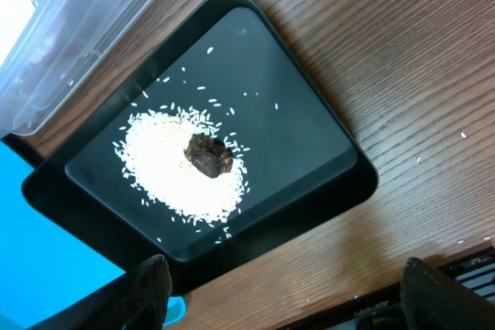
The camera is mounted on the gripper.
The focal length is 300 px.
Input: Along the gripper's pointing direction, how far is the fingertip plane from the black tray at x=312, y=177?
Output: To be level with the black tray at x=312, y=177, the gripper must still advance 18.3 cm.
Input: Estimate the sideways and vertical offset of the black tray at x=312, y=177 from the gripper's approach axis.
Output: To center the black tray at x=312, y=177 on the tool axis, the gripper moves 2.5 cm right and 5.9 cm down.
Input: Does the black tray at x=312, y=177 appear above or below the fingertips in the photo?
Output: The black tray at x=312, y=177 appears above the fingertips in the photo.
